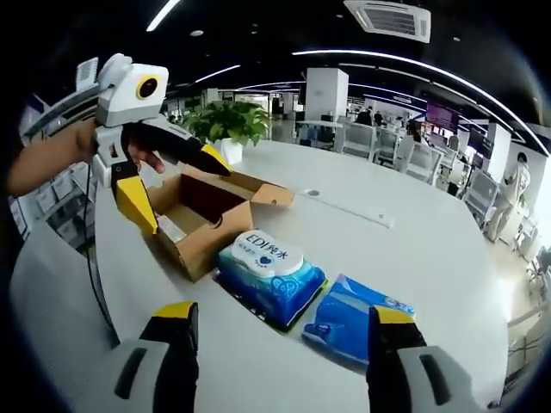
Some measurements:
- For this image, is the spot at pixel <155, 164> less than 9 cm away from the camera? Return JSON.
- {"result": false}
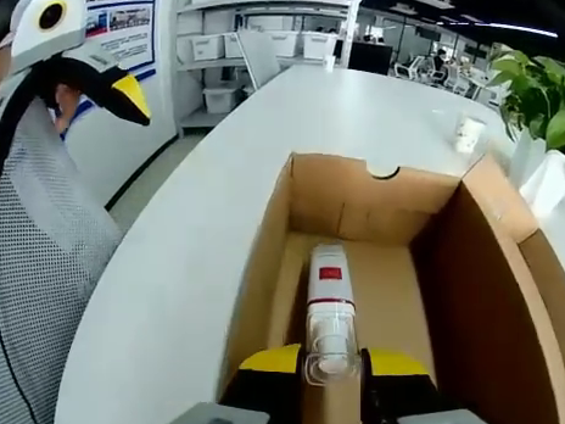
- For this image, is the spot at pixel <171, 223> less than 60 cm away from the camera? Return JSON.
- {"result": true}
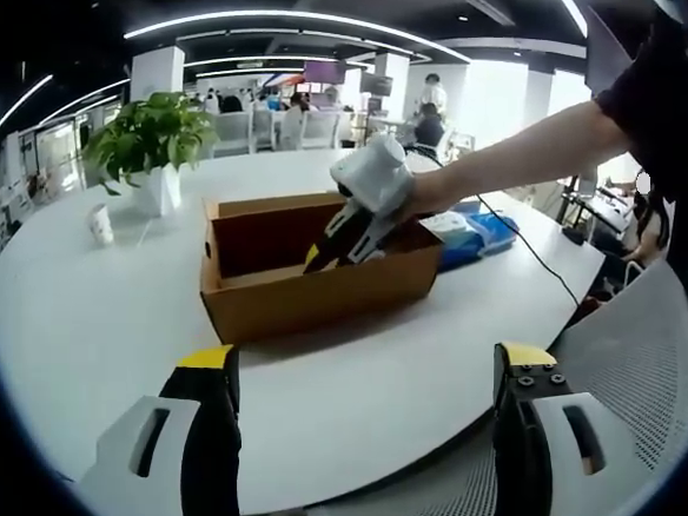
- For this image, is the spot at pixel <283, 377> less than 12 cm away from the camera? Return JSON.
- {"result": false}
